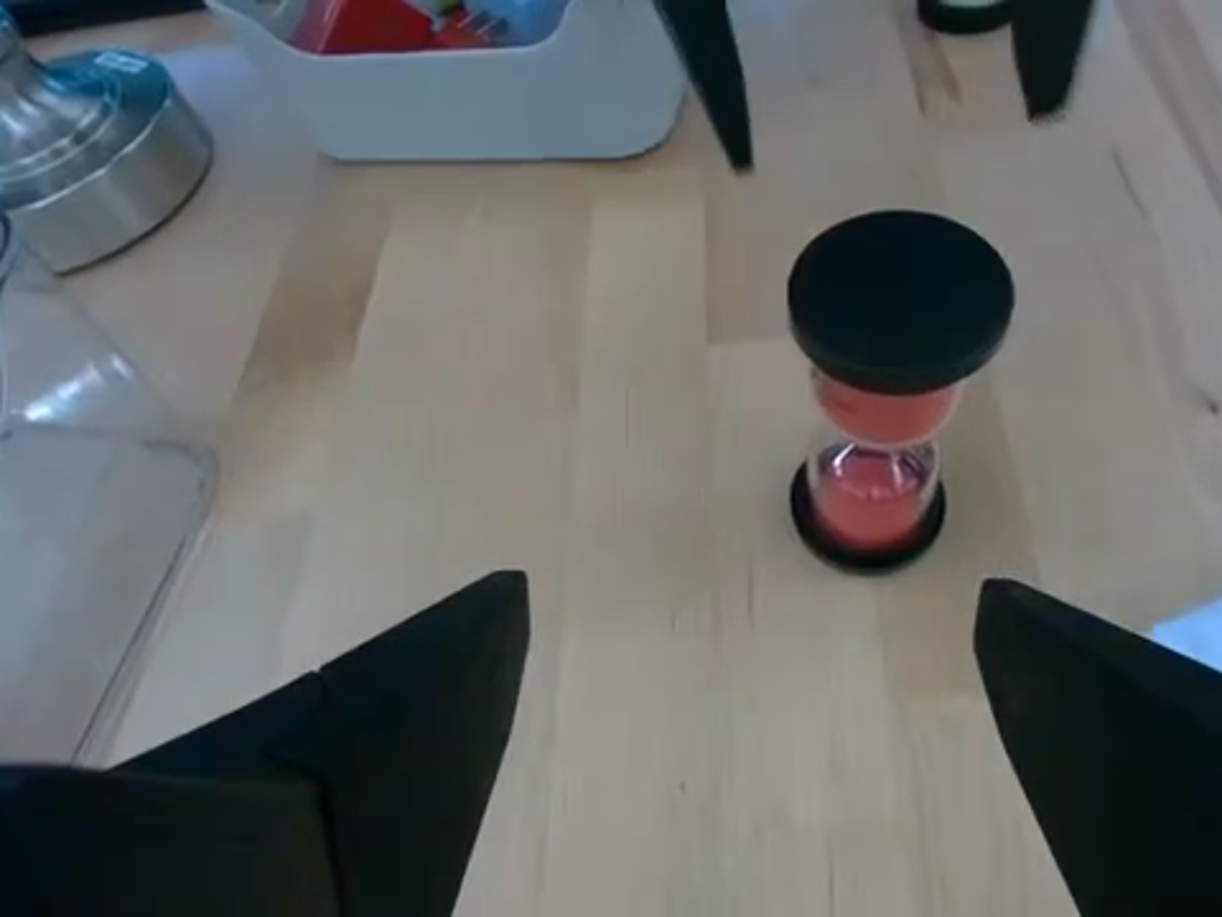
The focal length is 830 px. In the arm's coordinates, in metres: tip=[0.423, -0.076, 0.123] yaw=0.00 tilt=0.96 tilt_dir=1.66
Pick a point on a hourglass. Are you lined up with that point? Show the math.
Hourglass: at (894, 383)
Going straight down, the gripper lands at: (779, 820)
Error right in the picture ≈ 0.031 m
Error up in the picture ≈ 0.061 m
Picture right, in the arm's axes = (cos(yaw), sin(yaw)) = (cos(0.00), sin(0.00)) = (1.000, 0.000)
Picture up, in the arm's axes = (-sin(yaw), cos(yaw)) = (0.000, 1.000)
Move = error right × picture right + error up × picture up = 0.031 × (1.000, 0.000) + 0.061 × (0.000, 1.000) = (0.031, 0.061) m
Goal = tip + move = (0.423, -0.076) + (0.031, 0.061) = (0.454, -0.015) m
Length of the move = √(0.031² + 0.061²) = 0.068 m
Lined up (within 0.02 m)? 0.068 ≥ 0.02, so no
